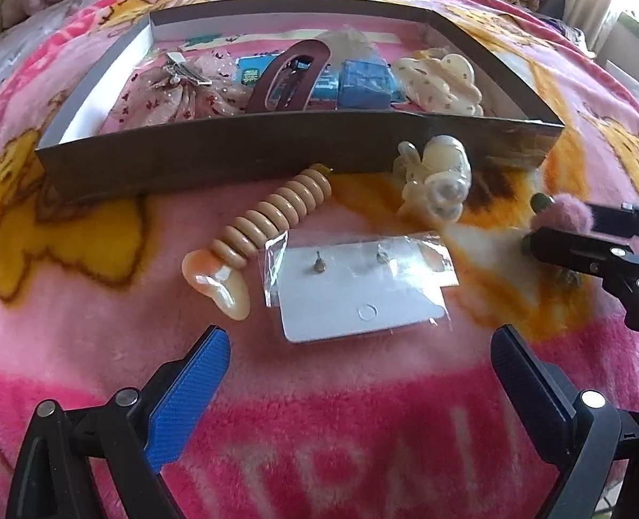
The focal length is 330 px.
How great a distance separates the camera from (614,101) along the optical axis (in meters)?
0.286

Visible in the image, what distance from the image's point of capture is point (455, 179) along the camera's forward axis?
12.6cm

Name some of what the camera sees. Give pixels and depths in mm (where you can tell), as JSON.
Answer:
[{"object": "beige spiral hair tie", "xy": [273, 216]}, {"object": "shallow brown cardboard tray", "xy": [251, 157], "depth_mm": 142}, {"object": "clear sleeve", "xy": [358, 285]}]

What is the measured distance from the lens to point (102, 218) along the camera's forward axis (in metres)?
0.141

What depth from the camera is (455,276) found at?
0.144m

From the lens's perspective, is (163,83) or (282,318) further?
(163,83)

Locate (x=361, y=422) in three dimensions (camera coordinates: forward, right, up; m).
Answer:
(0.110, 0.014, -0.060)

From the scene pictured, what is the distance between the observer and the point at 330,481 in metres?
0.099

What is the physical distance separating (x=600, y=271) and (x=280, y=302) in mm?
140

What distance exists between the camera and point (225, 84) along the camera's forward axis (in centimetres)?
16.1

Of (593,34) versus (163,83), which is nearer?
(163,83)

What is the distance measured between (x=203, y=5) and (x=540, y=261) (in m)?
0.353

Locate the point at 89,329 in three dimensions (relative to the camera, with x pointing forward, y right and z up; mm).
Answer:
(115, -101, -31)

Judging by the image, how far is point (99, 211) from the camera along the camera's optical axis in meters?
0.142

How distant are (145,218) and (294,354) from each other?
0.096 metres

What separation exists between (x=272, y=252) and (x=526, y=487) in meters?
0.150

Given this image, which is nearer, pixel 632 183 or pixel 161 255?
pixel 161 255

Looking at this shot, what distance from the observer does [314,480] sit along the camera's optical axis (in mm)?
99
